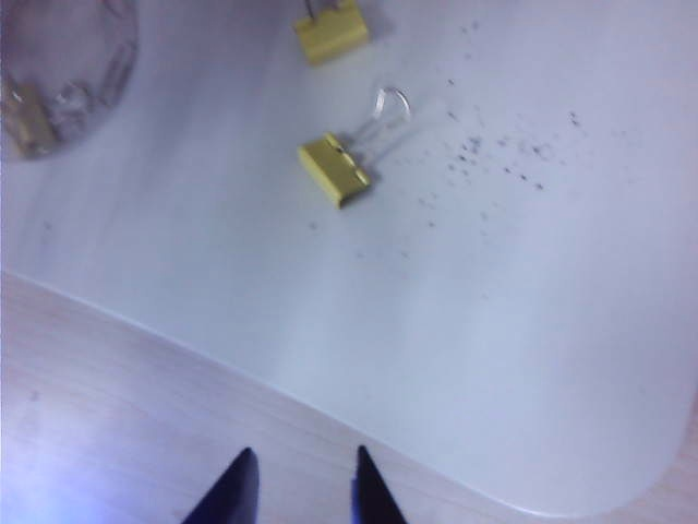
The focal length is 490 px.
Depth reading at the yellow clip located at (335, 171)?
That's 7.4 inches.
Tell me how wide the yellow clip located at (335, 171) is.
0.7 inches
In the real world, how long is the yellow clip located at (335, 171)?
It's 1.1 inches long.
